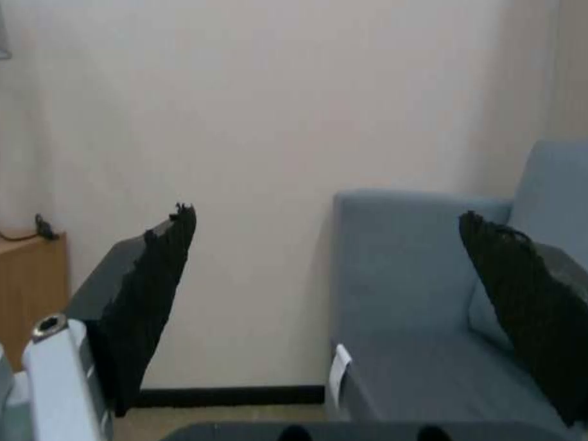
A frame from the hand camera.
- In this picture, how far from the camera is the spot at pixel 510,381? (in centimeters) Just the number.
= 63.3
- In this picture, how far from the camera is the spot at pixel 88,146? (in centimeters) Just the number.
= 96.6
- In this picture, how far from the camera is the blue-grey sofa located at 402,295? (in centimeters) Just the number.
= 90.9
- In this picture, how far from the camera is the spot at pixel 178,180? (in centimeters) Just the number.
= 99.9
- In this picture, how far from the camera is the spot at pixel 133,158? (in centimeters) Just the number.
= 98.1
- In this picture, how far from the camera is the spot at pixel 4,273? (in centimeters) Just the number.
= 73.3
